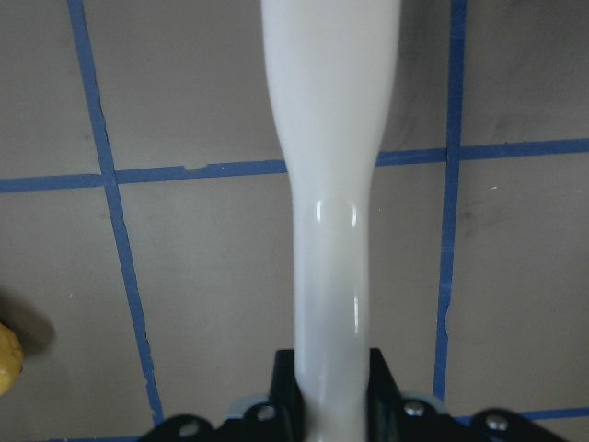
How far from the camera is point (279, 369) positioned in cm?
14.1

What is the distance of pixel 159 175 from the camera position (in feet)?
1.001

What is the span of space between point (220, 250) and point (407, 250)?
14.3cm

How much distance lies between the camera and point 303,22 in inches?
4.41

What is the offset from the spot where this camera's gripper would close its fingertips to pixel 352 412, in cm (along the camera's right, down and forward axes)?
(0.4, -0.5, -3.9)

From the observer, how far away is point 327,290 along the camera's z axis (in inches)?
4.69

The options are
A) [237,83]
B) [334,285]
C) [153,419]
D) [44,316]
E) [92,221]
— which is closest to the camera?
[334,285]

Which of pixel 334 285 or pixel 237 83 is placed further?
pixel 237 83

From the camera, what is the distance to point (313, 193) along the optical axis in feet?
0.393

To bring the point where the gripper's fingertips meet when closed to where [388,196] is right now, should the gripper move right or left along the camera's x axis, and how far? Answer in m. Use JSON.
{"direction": "right", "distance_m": 0.054}

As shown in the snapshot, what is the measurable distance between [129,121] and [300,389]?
0.766ft

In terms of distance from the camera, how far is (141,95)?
0.942ft

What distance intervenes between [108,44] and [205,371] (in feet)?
0.855

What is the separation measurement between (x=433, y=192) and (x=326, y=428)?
8.92 inches

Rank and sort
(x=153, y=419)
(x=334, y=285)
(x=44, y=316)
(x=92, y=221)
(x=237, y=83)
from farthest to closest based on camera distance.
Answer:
(x=153, y=419), (x=44, y=316), (x=92, y=221), (x=237, y=83), (x=334, y=285)

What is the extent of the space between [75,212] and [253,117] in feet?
0.490

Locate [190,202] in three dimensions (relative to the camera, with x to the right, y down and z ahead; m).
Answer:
(-0.081, -0.012, 0.312)

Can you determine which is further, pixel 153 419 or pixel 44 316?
pixel 153 419

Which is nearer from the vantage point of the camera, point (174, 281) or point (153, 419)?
point (174, 281)

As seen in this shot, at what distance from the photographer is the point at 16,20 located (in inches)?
10.67

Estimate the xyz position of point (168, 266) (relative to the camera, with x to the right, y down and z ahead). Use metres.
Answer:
(-0.101, 0.037, 0.328)

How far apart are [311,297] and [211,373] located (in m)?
0.275

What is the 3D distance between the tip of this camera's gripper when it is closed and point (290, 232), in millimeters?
169

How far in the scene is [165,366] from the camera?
35.8cm

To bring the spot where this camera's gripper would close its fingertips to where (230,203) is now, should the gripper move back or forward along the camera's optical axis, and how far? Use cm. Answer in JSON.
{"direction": "forward", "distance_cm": 15.3}

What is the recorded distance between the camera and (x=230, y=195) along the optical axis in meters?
0.311

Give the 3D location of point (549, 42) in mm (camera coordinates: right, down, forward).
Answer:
(165, -116, 280)
